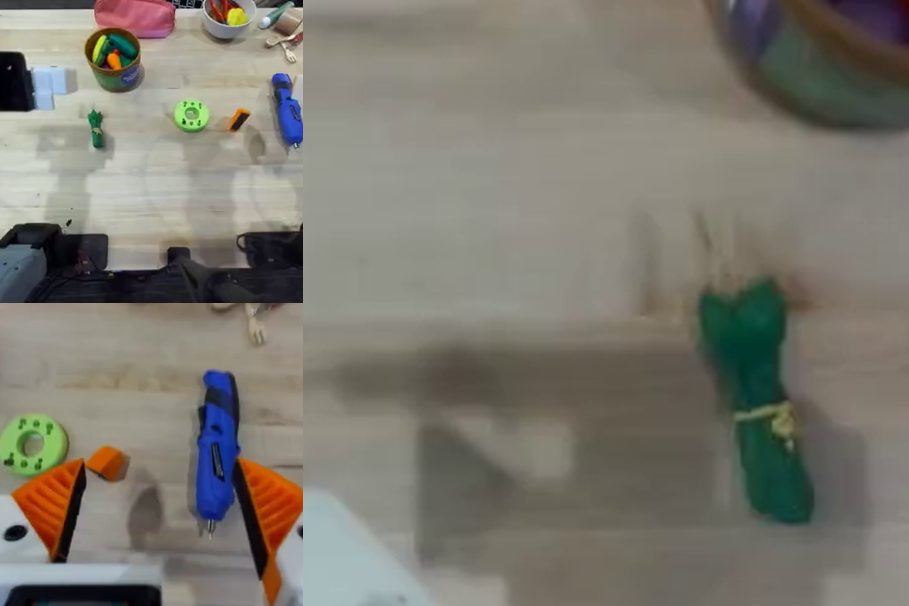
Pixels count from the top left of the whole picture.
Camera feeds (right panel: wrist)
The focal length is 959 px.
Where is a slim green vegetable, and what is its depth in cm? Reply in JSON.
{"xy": [757, 399], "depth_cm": 39.8}
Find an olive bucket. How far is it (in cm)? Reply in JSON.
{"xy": [902, 14], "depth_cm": 37.5}
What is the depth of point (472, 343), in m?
0.425
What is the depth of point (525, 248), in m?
0.432
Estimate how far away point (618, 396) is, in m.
0.421
